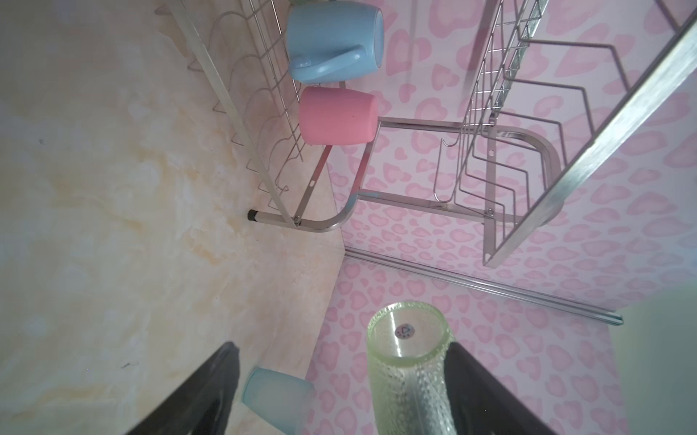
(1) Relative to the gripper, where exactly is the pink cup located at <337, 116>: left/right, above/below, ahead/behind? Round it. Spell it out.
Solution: right: zero centimetres / up: five centimetres / forward: thirty centimetres
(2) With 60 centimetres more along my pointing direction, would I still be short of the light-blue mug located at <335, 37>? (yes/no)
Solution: no
